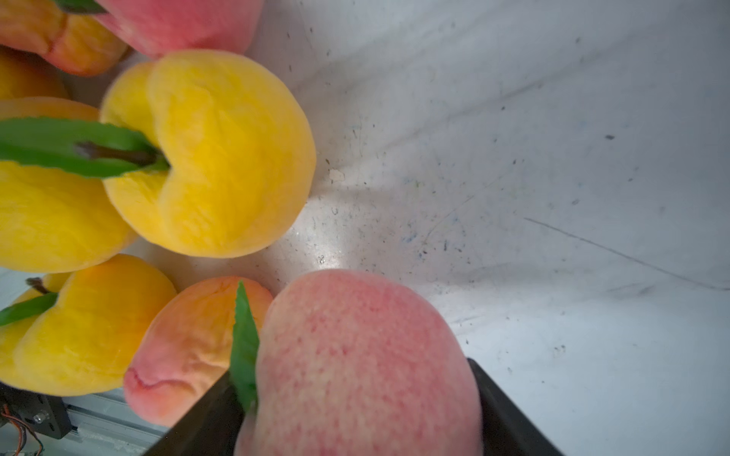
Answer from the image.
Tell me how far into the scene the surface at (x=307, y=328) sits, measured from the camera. 2.4 in.
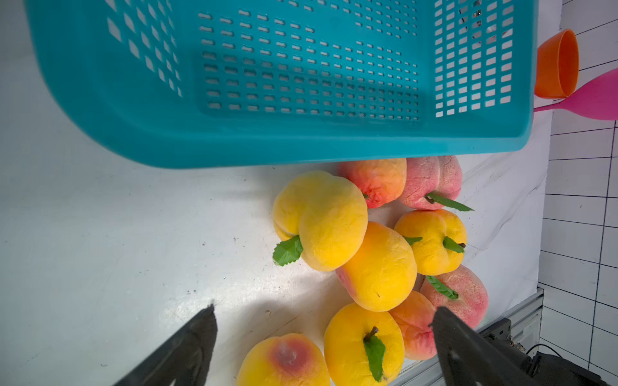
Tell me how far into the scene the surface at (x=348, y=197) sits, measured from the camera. 6.4 in.
